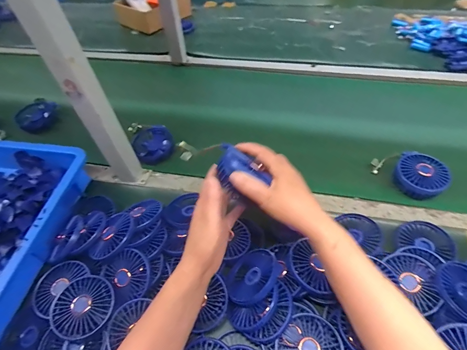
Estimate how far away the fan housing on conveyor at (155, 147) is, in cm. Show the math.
Edge pixels: (131, 144), (174, 144)
Real size ≈ 9.9 cm
Size in the image = 174 - 131 = 43 px
Focal length ≈ 300 px
Depth = focal length · real size / size in the image = 300 · 9.9 / 43 = 69.1 cm
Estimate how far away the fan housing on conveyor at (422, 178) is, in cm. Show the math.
Edge pixels: (393, 176), (451, 176)
Real size ≈ 11.2 cm
Size in the image = 451 - 393 = 58 px
Depth = focal length · real size / size in the image = 300 · 11.2 / 58 = 57.9 cm
